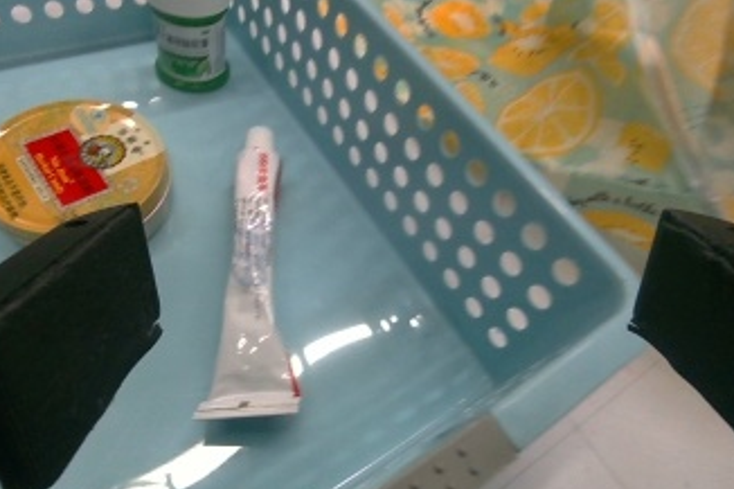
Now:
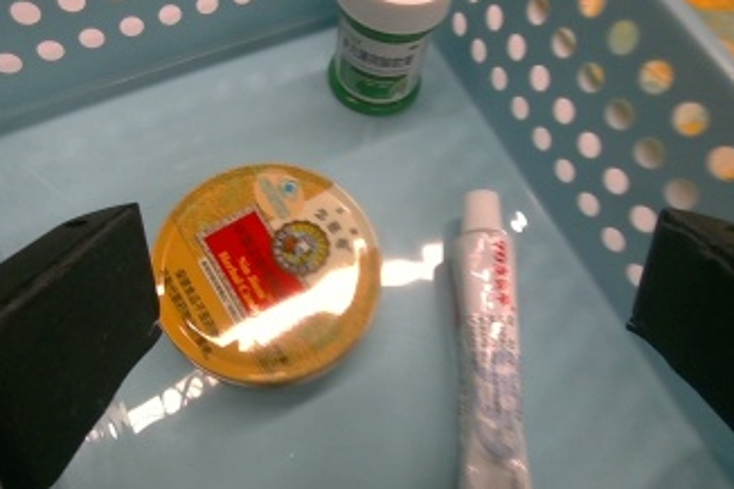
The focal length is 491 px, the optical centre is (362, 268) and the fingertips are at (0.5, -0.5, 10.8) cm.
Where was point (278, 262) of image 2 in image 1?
[83, 160]
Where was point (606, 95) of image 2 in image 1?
[327, 48]
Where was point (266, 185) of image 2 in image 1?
[81, 113]
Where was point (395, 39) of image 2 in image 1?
[191, 23]
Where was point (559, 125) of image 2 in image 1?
[312, 81]
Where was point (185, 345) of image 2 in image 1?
out of view
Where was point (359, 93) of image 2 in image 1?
[175, 73]
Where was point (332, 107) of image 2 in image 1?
[158, 86]
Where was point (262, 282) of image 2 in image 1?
[68, 172]
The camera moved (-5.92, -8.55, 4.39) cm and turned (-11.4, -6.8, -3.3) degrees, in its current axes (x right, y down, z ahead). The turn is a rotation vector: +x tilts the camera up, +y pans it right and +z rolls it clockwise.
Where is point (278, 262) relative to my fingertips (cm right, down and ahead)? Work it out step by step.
Match in image 1: (83, 160)
Lens distortion: small
With the camera's turn undone = (83, 160) rotated by (11.4, 6.8, 3.3) degrees = (149, 46)
Parallax in y = 46 - 262 = -216 px
Pixels from centre = 46 - 268 = -222 px
Depth = (focal length × move down - pixels from centre × move ahead) / parallax = (491 × (-8.55) - (-222) × 4.39) / (-216) = (-4198.05 - (-974.58)) / (-216) = -3223.47 / (-216) = 14.9 cm
Right of the camera = (x - centre x) × depth / focal length = (278 - 362) × 14.9 / 491 = -2.5 cm
Down from the camera = (y - centre y) × depth / focal length = (262 - 268) × 14.9 / 491 = -0.2 cm
From the fingertips = (right, down, depth) - fingertips = (-2.5, -0.2, 14.9) - (0.5, -0.5, 10.8) = (-3.0, 0.3, 4.1) cm
Would the fingertips close on that exact spot? no
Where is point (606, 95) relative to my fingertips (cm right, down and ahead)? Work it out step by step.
Match in image 1: (327, 48)
Lens distortion: small
With the camera's turn undone = (327, 48) rotated by (11.4, 6.8, 3.3) degrees = (402, -83)
Parallax in x = 402 - 606 = -204 px
Pixels from centre = 402 - 362 = 40 px
Depth = (focal length × move right - pixels from centre × move ahead) / parallax = (491 × (-5.92) - 40 × 4.39) / (-204) = (-2906.72 - 175.6) / (-204) = -3082.32 / (-204) = 15.1 cm
Right of the camera = (x - centre x) × depth / focal length = (606 - 362) × 15.1 / 491 = 7.5 cm
Down from the camera = (y - centre y) × depth / focal length = (95 - 268) × 15.1 / 491 = -5.3 cm
From the fingertips = (right, down, depth) - fingertips = (7.5, -5.3, 15.1) - (0.5, -0.5, 10.8) = (7.0, -4.8, 4.3) cm
Would the fingertips close on that exact spot? no
